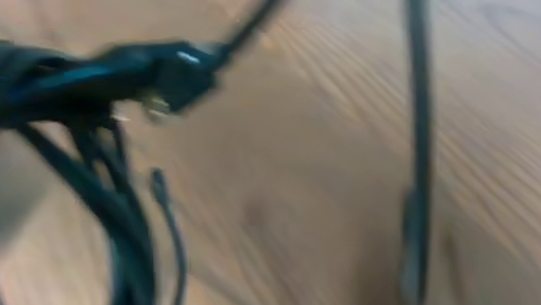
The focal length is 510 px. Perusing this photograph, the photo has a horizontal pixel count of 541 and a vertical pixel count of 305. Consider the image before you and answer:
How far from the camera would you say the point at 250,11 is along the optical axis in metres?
0.66

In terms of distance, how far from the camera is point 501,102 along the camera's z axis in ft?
1.64

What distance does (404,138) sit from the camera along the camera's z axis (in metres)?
0.48

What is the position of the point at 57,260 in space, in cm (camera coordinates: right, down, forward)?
(-17.5, 8.9, 41.4)

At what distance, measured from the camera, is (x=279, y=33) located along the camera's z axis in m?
0.62

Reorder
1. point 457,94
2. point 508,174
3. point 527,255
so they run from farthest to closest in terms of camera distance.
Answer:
point 457,94, point 508,174, point 527,255

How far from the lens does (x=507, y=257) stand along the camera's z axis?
37.5cm

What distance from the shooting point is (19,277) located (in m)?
0.41

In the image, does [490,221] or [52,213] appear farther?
[52,213]

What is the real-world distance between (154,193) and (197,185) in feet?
0.13

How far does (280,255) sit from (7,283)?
22.0 cm

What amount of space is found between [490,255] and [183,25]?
454mm

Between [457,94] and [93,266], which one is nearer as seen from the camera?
[93,266]

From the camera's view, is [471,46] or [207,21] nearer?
[471,46]

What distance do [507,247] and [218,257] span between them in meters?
0.23

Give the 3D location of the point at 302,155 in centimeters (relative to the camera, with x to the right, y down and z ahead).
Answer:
(3.0, 0.4, 47.1)

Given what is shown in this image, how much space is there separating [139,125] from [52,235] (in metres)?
0.14

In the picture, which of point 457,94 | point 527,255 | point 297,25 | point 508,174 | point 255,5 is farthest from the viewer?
point 255,5

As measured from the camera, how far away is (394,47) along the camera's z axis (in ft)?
1.90

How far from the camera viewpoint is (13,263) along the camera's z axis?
0.42 meters

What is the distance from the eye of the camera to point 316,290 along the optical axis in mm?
370

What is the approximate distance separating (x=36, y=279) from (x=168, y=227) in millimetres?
111

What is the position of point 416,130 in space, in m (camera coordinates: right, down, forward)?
(0.139, -0.020, 0.482)
